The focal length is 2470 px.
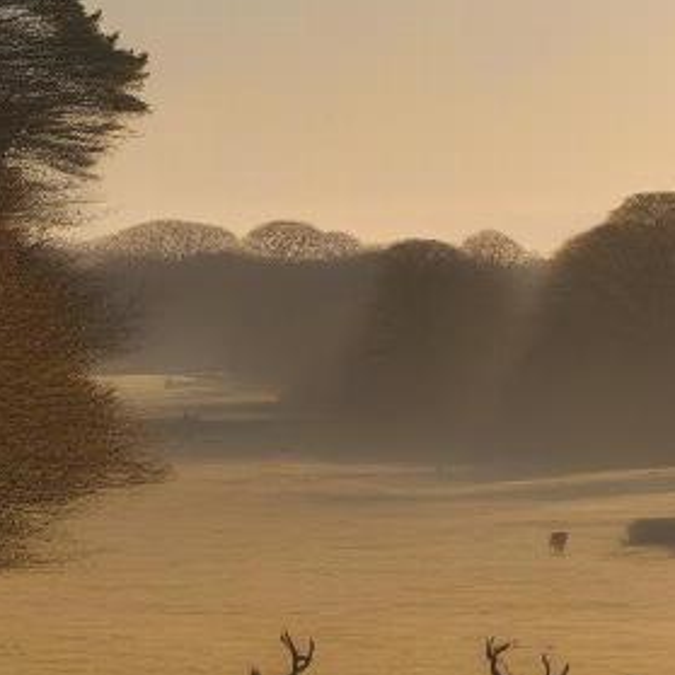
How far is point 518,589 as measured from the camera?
6705cm

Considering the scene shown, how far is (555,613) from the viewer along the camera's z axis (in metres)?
60.5

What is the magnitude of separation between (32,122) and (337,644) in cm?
1356

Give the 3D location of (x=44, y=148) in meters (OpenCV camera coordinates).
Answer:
(-6.51, -4.20, 55.81)

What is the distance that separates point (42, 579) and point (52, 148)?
20.6 meters

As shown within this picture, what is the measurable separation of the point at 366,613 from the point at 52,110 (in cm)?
1442

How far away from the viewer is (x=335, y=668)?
47.1 m

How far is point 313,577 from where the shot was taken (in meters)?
71.9

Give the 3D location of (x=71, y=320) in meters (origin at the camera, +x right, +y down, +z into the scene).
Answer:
(-5.47, -0.34, 51.31)

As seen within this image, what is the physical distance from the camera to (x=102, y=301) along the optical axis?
64.7m

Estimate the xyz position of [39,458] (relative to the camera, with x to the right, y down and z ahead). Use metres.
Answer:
(-5.24, 2.14, 43.93)

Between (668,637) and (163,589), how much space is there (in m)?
18.5

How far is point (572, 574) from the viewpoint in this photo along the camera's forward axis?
72005 mm

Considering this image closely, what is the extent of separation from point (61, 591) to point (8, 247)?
22704 millimetres

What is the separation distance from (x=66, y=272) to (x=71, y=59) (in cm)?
696

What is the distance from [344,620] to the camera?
191 feet

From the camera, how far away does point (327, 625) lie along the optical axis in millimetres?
56930

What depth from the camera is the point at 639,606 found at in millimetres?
63149
